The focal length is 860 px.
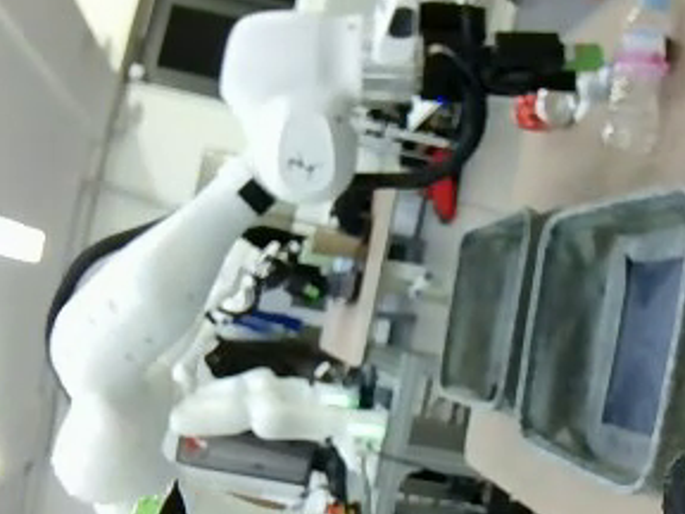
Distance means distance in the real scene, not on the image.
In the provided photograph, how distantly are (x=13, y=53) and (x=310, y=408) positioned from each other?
243.0 cm

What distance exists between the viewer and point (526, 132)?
4.115ft

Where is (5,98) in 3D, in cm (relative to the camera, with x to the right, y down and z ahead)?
(-163.3, -76.2, 397.9)

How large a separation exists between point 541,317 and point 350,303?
6.608ft

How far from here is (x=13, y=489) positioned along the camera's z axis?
16.484ft

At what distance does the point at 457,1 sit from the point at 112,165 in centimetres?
536.5

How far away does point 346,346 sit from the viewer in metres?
2.783

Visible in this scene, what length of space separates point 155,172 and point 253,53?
528.6cm

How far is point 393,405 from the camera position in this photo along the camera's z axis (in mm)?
2459

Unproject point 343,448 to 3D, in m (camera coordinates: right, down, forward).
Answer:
(0.000, 0.571, 2.572)

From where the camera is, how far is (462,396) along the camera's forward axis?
3.365ft

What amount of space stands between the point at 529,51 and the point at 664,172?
0.563 feet

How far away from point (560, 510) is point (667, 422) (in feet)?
1.155

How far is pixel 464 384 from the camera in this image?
3.754 feet

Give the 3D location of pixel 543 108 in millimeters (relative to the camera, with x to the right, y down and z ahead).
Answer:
(249, -186, 1061)

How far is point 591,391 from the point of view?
80.5cm

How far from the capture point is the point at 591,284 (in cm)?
82.6

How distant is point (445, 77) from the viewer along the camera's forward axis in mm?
767
